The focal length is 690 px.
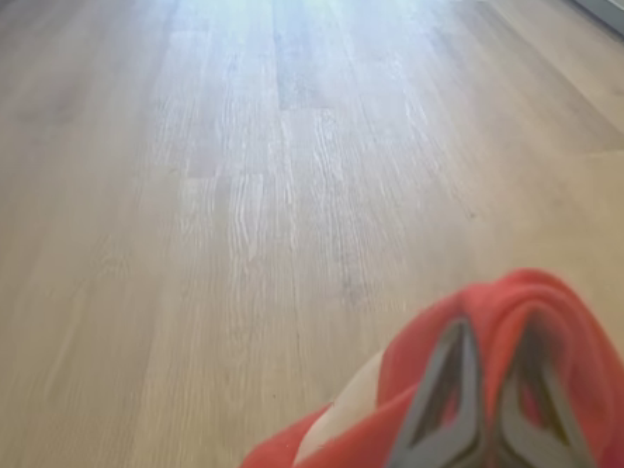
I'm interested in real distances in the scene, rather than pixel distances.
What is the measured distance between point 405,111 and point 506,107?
24.2 cm

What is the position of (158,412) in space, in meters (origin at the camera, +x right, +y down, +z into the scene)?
(-0.176, 0.212, 0.881)

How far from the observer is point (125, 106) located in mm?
1713

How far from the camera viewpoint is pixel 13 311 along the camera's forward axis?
3.562ft

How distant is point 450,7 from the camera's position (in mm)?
2335

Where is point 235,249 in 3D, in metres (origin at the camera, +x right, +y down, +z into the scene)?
(-0.116, 0.025, 1.166)

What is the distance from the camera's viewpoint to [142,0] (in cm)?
250.2

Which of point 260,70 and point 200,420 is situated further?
point 260,70

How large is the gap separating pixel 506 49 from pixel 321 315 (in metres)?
1.28

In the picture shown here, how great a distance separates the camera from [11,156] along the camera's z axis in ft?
4.99

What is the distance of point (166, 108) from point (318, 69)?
0.41m

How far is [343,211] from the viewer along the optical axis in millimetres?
1241

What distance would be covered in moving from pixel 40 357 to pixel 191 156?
577mm

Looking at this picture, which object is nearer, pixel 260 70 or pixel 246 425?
pixel 246 425

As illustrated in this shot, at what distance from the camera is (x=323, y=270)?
1.09m

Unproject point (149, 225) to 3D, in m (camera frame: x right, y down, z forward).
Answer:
(-0.259, -0.014, 1.257)

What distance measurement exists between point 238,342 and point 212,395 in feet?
0.33

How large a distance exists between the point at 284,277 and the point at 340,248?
0.11 metres

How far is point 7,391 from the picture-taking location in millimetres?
946

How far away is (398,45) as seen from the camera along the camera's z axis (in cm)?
201.5
